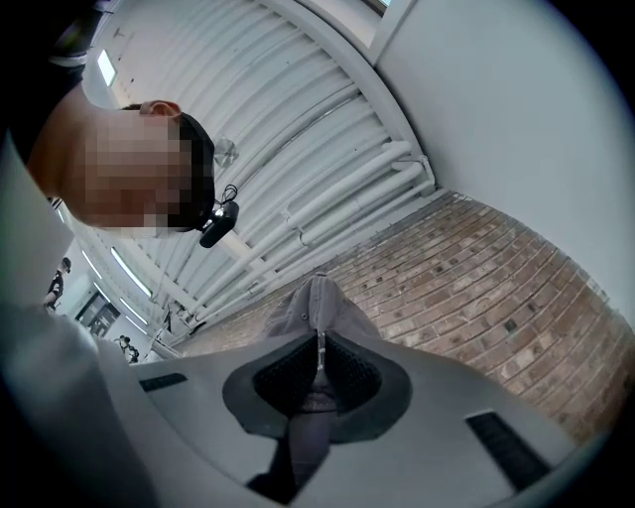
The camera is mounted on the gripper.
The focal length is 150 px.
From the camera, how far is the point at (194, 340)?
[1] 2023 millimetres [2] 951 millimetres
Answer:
[1]
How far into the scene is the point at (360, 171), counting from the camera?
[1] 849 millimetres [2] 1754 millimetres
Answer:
[1]
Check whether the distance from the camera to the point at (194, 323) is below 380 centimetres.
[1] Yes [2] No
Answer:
[1]
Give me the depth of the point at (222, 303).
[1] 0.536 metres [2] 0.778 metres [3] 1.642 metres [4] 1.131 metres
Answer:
[3]
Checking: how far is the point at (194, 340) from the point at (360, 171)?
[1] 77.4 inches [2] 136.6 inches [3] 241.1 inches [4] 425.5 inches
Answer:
[2]
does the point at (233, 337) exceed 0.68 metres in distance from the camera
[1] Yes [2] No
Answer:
[1]
